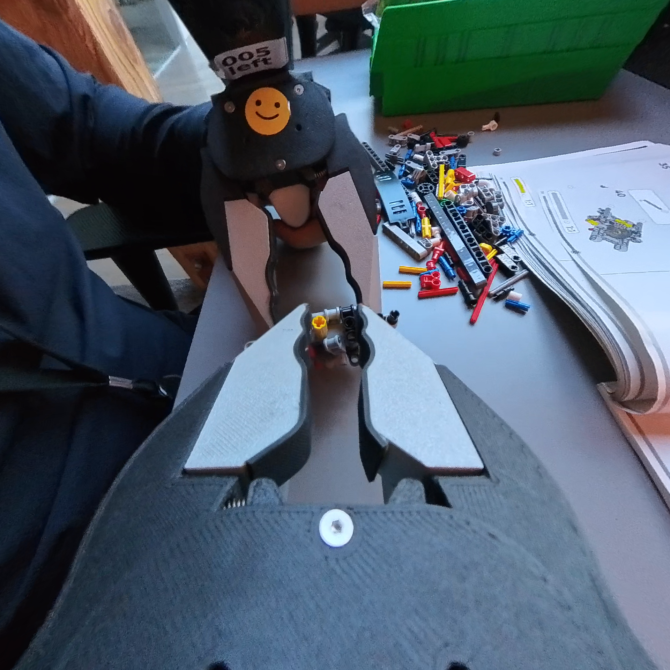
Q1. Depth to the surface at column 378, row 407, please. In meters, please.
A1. 0.079 m

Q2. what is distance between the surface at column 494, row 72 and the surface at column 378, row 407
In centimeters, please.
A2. 45.1 cm

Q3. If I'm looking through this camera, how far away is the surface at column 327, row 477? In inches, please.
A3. 6.7 in

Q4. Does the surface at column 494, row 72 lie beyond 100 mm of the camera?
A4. Yes

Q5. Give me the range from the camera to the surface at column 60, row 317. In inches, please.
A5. 7.7 in

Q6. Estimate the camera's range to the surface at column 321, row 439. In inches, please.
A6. 7.1 in

